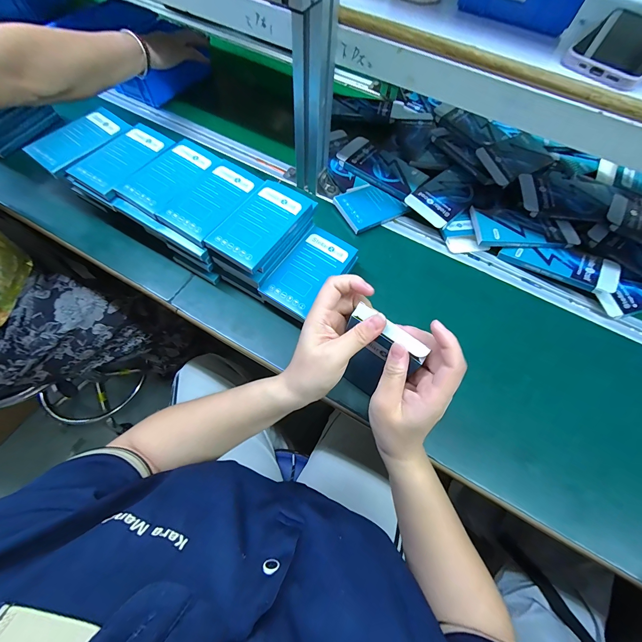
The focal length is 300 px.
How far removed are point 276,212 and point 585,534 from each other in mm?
527

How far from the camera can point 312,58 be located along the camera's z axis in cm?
35.9

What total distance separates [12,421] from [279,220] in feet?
3.673

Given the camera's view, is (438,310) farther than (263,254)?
Yes

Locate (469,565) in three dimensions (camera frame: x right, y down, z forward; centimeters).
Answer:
(14.5, 23.8, 29.5)

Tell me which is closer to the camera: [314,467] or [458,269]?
[458,269]

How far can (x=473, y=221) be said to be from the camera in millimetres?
500

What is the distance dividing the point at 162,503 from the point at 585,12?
0.676m

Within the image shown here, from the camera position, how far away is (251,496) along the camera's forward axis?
0.927ft

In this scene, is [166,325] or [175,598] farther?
[166,325]

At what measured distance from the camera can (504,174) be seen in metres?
0.503

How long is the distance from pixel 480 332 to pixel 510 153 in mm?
330

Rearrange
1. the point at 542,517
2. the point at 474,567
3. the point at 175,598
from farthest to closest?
the point at 542,517 → the point at 474,567 → the point at 175,598

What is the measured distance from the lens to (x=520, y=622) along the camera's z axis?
471mm

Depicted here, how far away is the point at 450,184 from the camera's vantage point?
0.523 meters

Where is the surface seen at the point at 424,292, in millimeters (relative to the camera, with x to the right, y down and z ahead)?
(164, -45, 478)

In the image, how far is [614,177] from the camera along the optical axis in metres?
0.543

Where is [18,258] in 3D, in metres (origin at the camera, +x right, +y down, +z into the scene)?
(-0.589, -0.122, 0.590)

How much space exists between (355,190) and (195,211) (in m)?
0.266

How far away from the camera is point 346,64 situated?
0.386 metres

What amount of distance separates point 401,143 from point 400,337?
479 millimetres

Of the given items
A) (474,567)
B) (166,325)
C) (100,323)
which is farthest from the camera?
(166,325)

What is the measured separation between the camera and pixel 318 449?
62.6cm
